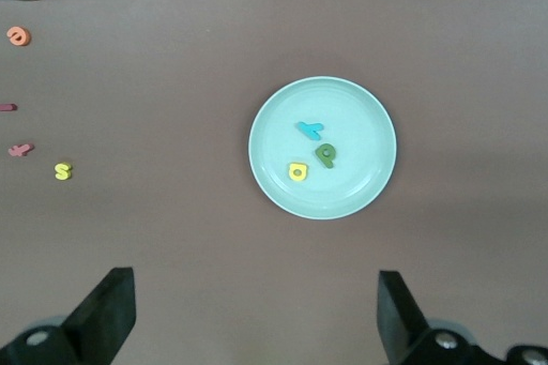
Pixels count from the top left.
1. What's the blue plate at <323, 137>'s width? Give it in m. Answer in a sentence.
The blue plate at <323, 137> is roughly 0.198 m across.
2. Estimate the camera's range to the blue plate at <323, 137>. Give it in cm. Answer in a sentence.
The estimated depth of the blue plate at <323, 137> from the camera is 57.7 cm.
